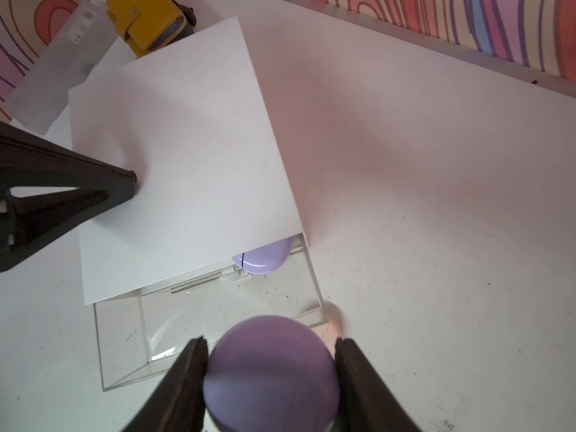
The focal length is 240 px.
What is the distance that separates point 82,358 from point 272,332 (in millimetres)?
354

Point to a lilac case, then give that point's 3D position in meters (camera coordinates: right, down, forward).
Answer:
(270, 378), at (-0.006, 0.049, 0.079)

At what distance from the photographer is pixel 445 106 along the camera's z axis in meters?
0.31

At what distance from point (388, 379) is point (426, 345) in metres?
0.05

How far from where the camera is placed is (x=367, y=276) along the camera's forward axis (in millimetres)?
279

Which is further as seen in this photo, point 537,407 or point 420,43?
point 420,43

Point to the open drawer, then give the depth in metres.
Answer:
(203, 310), 0.291 metres

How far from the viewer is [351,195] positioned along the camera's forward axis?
29.8 cm

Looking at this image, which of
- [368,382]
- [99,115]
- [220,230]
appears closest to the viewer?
[368,382]

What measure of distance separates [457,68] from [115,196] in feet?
1.34

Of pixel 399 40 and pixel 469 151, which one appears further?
pixel 399 40

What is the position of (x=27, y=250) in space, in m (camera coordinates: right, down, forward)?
(-0.146, 0.018, 0.128)

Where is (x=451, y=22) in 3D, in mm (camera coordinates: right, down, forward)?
(212, -235, 325)

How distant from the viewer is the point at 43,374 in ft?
0.97

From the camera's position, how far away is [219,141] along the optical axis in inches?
6.85

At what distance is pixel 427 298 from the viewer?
0.27 m

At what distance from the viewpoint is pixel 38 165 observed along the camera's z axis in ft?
0.38

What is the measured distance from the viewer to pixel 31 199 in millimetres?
139

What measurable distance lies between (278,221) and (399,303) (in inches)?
7.49
